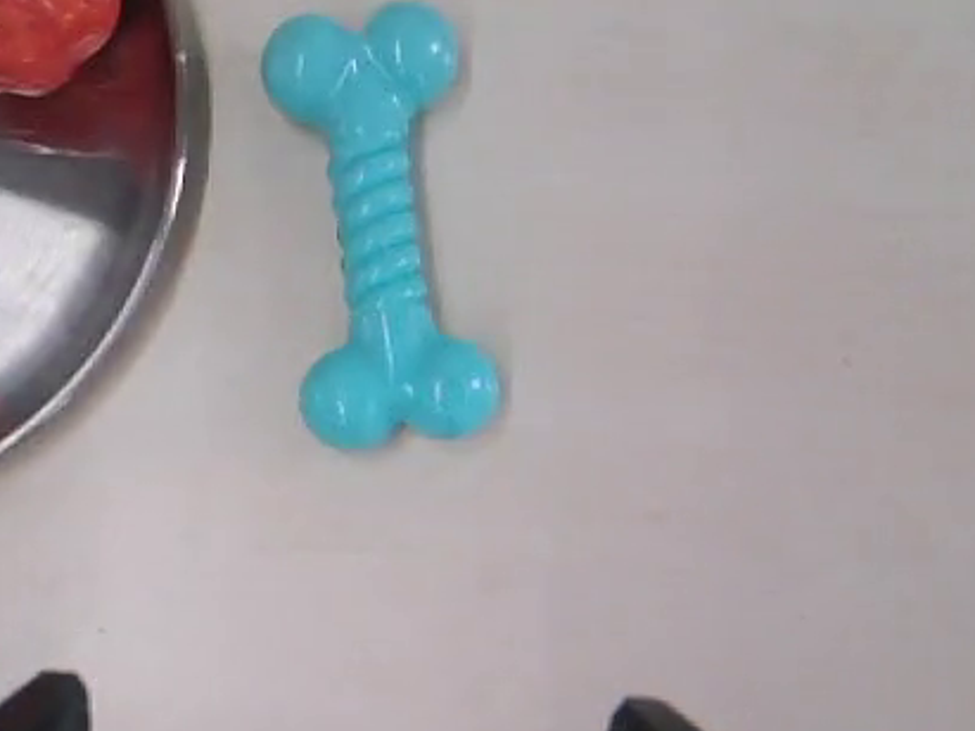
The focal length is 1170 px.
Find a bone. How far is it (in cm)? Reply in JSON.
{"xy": [354, 86], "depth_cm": 36.0}
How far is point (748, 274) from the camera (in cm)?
37.0
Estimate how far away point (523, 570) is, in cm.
36.8
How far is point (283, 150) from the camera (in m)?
0.386
